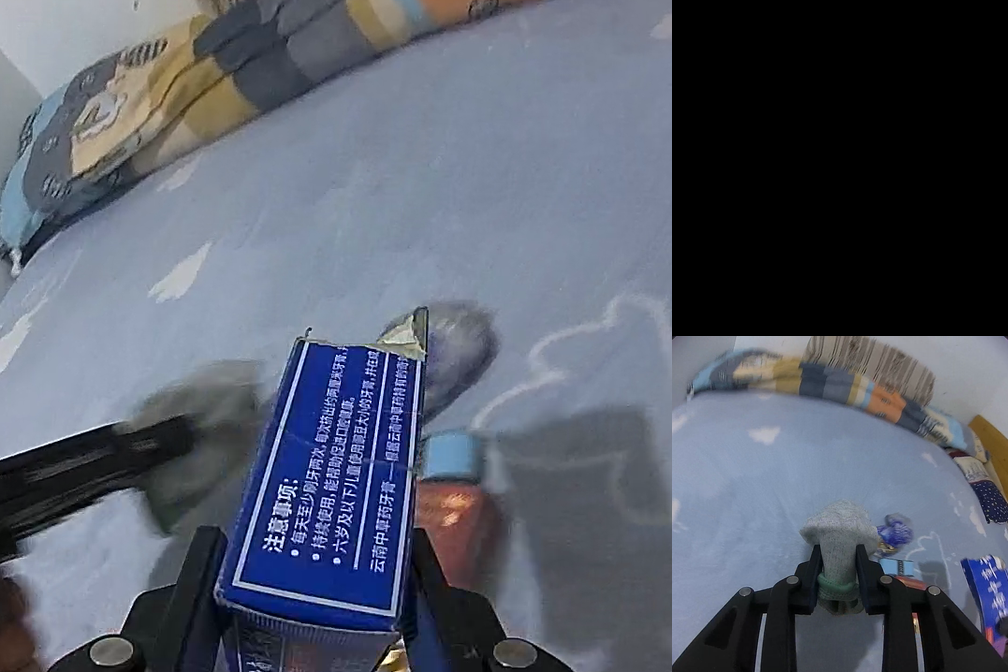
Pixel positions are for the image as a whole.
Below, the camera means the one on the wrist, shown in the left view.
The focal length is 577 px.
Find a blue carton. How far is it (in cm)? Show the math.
Location: (331, 485)
Endpoints: (241, 505), (412, 526)
Apparent span = sqrt((412 - 241)^2 + (526 - 505)^2) = 172 px
Actual span ≈ 3.2 cm
Depth = focal length * actual span / apparent span = 577 * 3.2 / 172 = 10.7 cm
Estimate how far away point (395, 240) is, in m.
0.394
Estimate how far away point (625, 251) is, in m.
0.276
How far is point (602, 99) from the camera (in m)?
0.374
